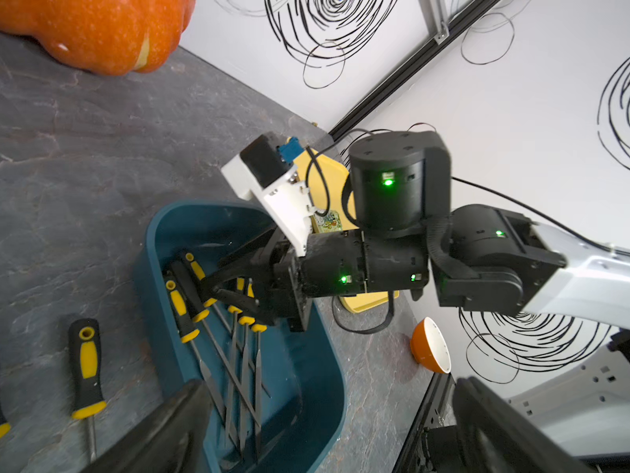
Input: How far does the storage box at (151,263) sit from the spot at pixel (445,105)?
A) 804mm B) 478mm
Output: A
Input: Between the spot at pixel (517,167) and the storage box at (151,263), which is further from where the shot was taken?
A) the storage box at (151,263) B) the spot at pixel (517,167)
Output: B
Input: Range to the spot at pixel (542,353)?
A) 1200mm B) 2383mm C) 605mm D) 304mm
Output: C
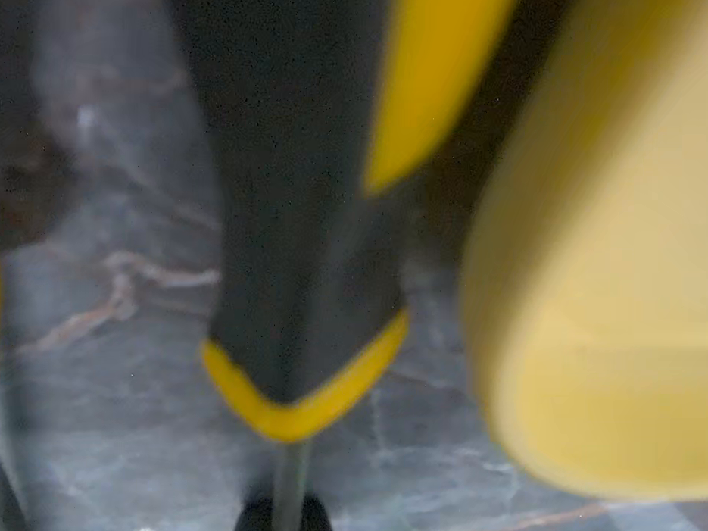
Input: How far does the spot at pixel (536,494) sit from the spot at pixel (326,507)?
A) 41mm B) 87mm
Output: A
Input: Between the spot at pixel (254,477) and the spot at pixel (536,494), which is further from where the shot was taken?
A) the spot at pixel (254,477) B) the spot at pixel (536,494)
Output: B
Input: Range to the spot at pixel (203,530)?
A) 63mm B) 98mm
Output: B
